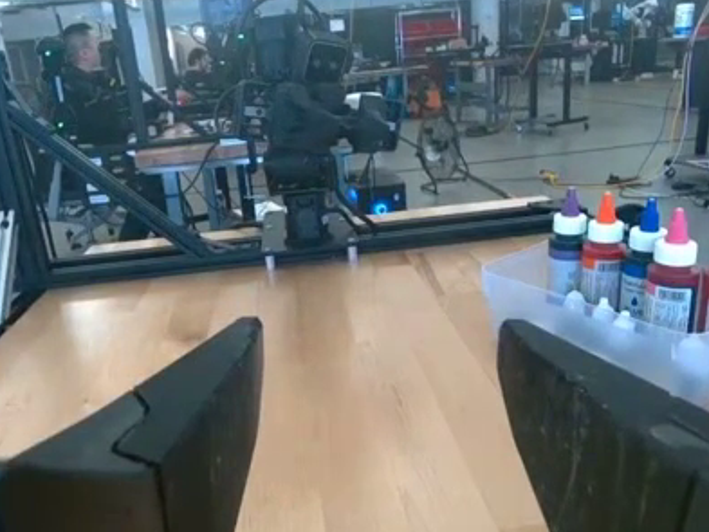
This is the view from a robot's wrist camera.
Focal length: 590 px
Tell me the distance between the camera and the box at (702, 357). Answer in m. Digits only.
0.39
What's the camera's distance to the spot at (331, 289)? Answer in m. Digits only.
0.66
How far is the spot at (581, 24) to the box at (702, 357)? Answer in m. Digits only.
4.90
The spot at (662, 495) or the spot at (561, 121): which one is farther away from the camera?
spot at (561, 121)
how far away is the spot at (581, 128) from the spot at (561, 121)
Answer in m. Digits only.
0.22
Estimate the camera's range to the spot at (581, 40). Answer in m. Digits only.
4.64
